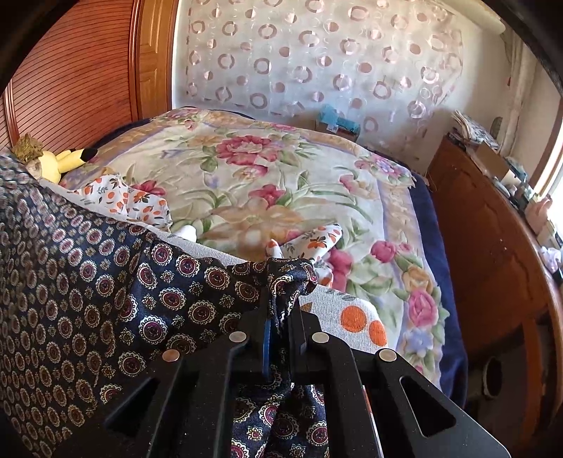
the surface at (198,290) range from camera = 0.14 m.
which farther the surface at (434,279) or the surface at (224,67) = The surface at (224,67).
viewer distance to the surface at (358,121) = 1.44 m.
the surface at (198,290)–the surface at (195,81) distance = 2.09 m.
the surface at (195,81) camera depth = 1.48 m.
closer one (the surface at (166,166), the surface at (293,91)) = The surface at (166,166).
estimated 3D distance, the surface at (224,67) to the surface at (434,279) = 1.96 m.
